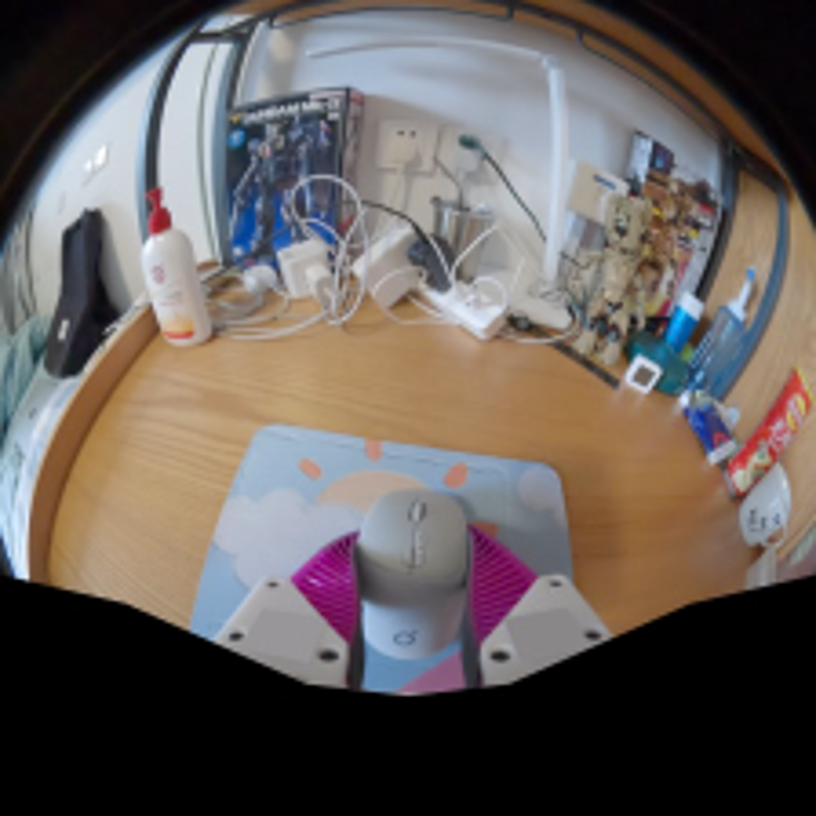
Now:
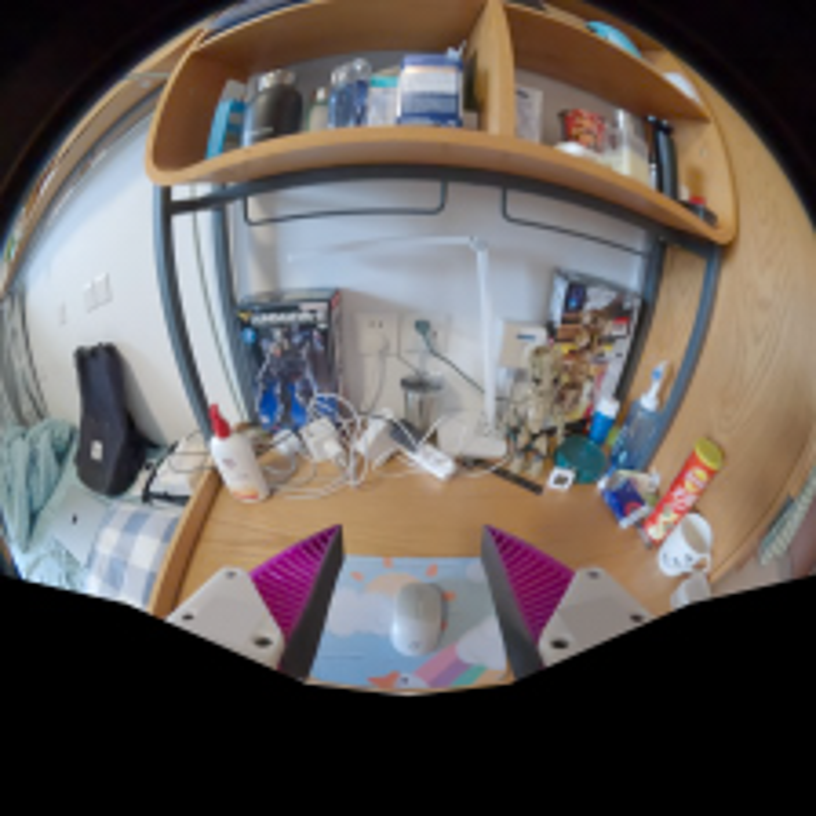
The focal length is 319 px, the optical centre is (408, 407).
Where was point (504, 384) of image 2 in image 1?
[569, 242]
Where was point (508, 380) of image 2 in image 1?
[573, 240]
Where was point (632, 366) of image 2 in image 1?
[712, 269]
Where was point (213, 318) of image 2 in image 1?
[203, 142]
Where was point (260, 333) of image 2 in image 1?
[250, 132]
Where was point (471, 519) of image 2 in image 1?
[520, 400]
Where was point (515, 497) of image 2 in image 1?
[585, 384]
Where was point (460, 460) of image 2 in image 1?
[508, 317]
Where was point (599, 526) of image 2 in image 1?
[682, 455]
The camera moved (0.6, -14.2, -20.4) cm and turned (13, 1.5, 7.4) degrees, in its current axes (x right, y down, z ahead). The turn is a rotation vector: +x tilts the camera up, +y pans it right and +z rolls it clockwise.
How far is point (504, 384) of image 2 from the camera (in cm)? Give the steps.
Same point in image 1: (569, 242)
Lens distortion: too large to triangulate
Estimated depth ≈ 66.6 cm
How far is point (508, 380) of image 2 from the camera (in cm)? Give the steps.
Same point in image 1: (573, 240)
Lens distortion: too large to triangulate
Estimated depth ≈ 66.7 cm
